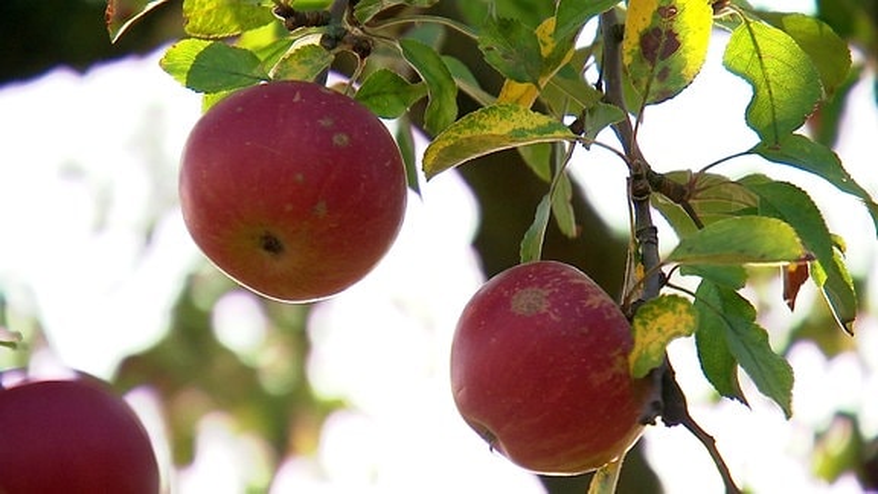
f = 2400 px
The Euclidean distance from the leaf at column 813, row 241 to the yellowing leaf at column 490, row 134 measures 10.6 cm.
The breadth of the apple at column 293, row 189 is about 6.9 cm.
